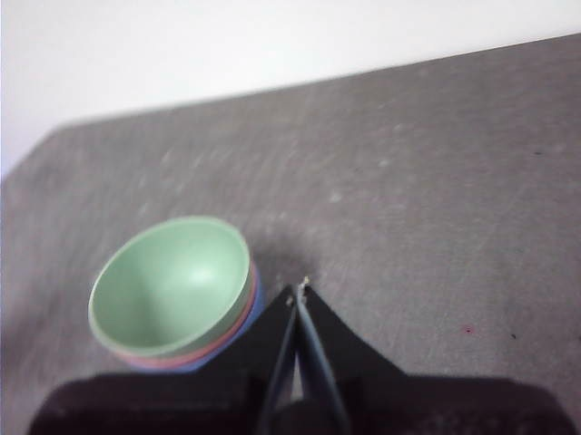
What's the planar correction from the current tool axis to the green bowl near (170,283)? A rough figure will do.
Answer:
To center the green bowl near (170,283) on the tool axis, the gripper moves 0.14 meters left and 0.17 meters down.
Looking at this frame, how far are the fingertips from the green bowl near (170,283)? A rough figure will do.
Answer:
Measured at the fingertips, my distance to the green bowl near (170,283) is 0.36 meters.
